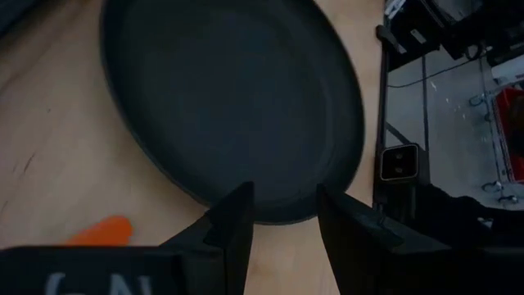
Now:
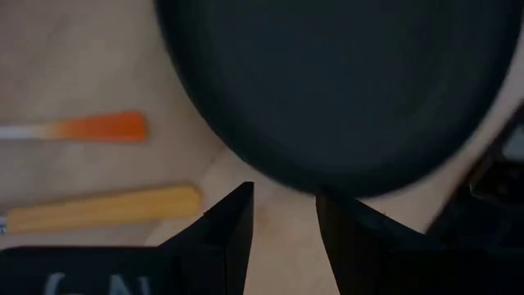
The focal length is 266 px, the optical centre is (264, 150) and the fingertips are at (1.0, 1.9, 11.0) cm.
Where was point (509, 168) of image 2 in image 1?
[394, 154]
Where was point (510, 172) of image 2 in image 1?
[396, 156]
